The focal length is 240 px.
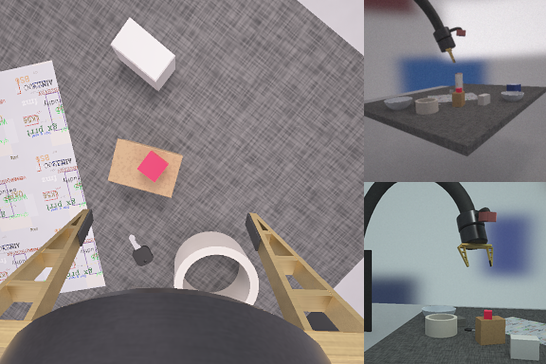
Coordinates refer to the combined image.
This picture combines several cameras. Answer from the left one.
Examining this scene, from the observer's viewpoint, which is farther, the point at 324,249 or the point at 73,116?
the point at 324,249

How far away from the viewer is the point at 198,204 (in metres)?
0.315

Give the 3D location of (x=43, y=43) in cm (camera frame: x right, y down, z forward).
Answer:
(-16.7, -16.6, 28.1)

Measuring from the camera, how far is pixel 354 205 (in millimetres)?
321

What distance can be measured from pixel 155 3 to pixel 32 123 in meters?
0.206

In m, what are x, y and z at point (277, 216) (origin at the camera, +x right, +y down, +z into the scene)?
(0.120, 0.044, 0.320)

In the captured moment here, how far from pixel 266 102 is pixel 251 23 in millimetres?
90

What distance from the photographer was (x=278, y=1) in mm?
284

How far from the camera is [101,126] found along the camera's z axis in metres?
0.297

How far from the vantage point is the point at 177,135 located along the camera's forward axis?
11.89 inches

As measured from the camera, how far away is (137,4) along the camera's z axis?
11.00 inches

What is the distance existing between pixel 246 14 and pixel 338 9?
3.051 ft

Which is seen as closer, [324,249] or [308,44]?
[308,44]

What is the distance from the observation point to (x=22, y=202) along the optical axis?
307 millimetres

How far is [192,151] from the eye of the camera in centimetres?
30.5

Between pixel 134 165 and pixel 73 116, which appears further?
pixel 73 116

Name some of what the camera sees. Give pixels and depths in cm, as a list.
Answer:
- block (144,54): 24.5 cm
- cube (153,166): 22.1 cm
- box (130,163): 24.1 cm
- key (140,252): 31.8 cm

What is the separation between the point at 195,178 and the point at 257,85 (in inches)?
5.19
